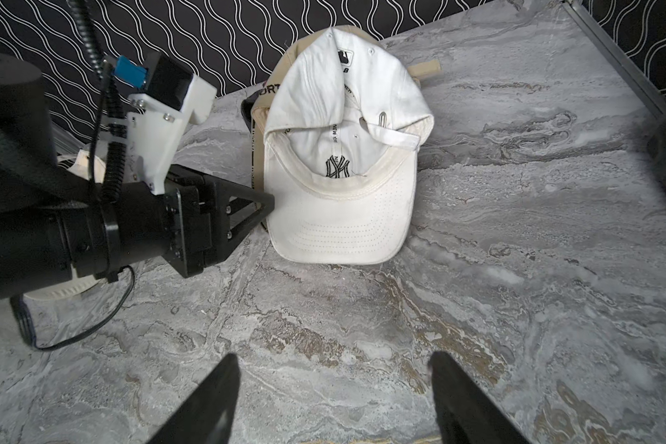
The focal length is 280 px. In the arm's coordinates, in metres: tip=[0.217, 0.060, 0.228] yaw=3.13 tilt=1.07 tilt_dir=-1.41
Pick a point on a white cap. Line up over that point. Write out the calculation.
White cap: pixel (348, 118)
Going straight down, the gripper lands at: (408, 393)
Gap right in the picture ≈ -0.029 m
Gap up in the picture ≈ 0.276 m
Picture right, in the arm's axes = (cos(yaw), sin(yaw)) = (cos(3.13), sin(3.13)) = (-1.000, 0.012)
Picture up, in the arm's axes = (-sin(yaw), cos(yaw)) = (-0.012, -1.000)
Move = gap right * picture right + gap up * picture up = -0.029 * (-1.000, 0.012) + 0.276 * (-0.012, -1.000) = (0.026, -0.276) m
Goal = tip + move = (0.217, 0.060) + (0.026, -0.276) = (0.243, -0.216) m
Length of the move = sqrt(0.026^2 + (-0.276)^2) = 0.277 m
Lined up before the move (within 0.02 m)? 0.277 >= 0.02, so no
